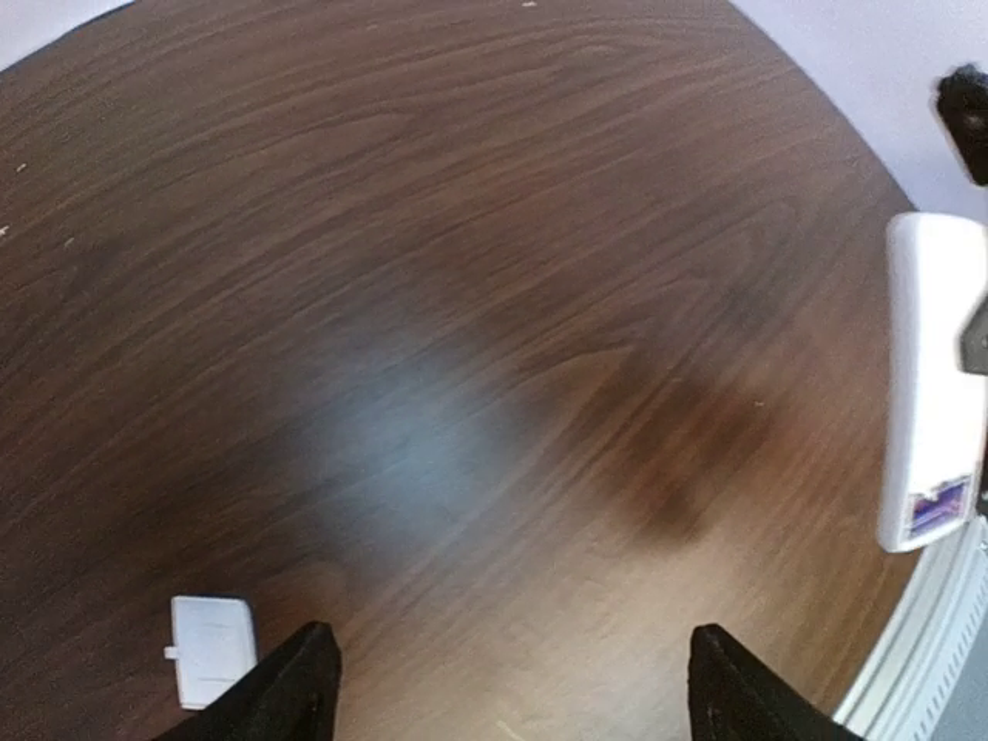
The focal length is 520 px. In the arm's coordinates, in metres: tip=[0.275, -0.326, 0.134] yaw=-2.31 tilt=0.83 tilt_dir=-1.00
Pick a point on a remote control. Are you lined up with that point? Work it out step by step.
Remote control: at (931, 386)
Where the gripper would land if lowered straight down: (432, 612)
Gap right in the image ≈ 0.156 m
Gap up in the image ≈ 0.069 m
Image right, in the arm's axes = (cos(yaw), sin(yaw)) = (cos(-2.31), sin(-2.31)) = (-0.674, -0.739)
Image up, in the arm's axes = (-sin(yaw), cos(yaw)) = (0.739, -0.674)
Move = gap right * image right + gap up * image up = 0.156 * (-0.674, -0.739) + 0.069 * (0.739, -0.674) = (-0.054, -0.162) m
New position = tip + move = (0.275, -0.326) + (-0.054, -0.162) = (0.221, -0.488) m
Distance to move = sqrt((-0.054)^2 + (-0.162)^2) = 0.171 m
Lined up (within 0.02 m)? 0.171 >= 0.02, so no
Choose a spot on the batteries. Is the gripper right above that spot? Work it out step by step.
Batteries: at (937, 508)
Where the gripper would land if lowered straight down: (432, 612)
Gap right in the image ≈ 0.186 m
Gap up in the image ≈ 0.028 m
Image right, in the arm's axes = (cos(yaw), sin(yaw)) = (cos(-2.31), sin(-2.31)) = (-0.674, -0.739)
Image up, in the arm's axes = (-sin(yaw), cos(yaw)) = (0.739, -0.674)
Move = gap right * image right + gap up * image up = 0.186 * (-0.674, -0.739) + 0.028 * (0.739, -0.674) = (-0.105, -0.156) m
New position = tip + move = (0.275, -0.326) + (-0.105, -0.156) = (0.170, -0.482) m
Distance to move = sqrt((-0.105)^2 + (-0.156)^2) = 0.188 m
Lined up (within 0.02 m)? 0.188 >= 0.02, so no
